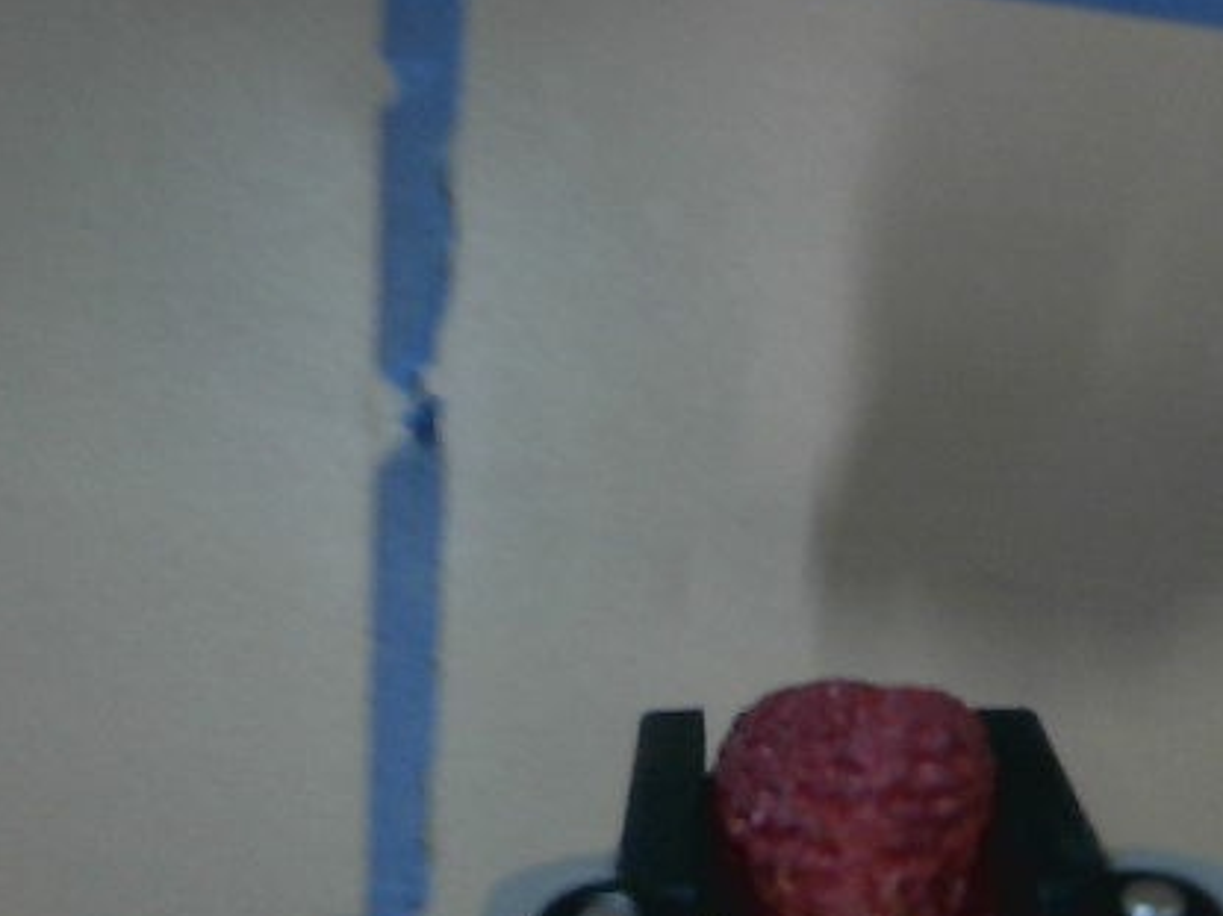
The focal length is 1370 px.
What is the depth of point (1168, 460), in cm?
16.2
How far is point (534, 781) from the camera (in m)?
0.20
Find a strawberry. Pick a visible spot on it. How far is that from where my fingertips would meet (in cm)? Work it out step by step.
Where the fingertips would meet: pixel (838, 797), depth ≈ 16.0 cm
Strawberry: pixel (853, 787), depth ≈ 13.2 cm
Ahead = object depth - fingertip depth = 13.2 - 16.0 = -2.8 cm
Right of the fingertips ≈ -0.1 cm
Down from the fingertips ≈ -1.1 cm
Straight-line distance = √(ahead² + right² + down²) = √((-2.8)² + (-0.1)² + (-1.1)²) = 3.0 cm
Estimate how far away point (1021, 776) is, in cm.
14.0
